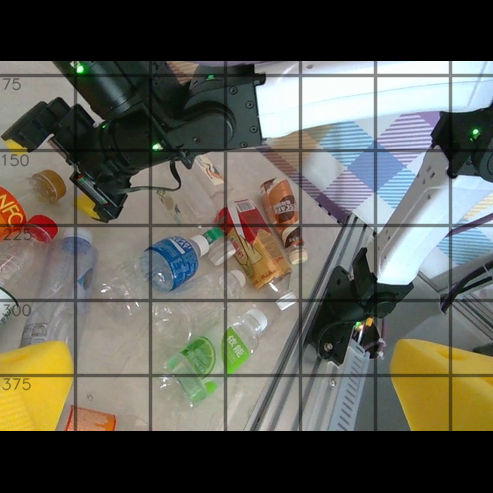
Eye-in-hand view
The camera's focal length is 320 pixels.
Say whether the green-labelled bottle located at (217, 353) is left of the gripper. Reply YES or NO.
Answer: YES
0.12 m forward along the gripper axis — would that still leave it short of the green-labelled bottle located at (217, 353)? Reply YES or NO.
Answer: YES
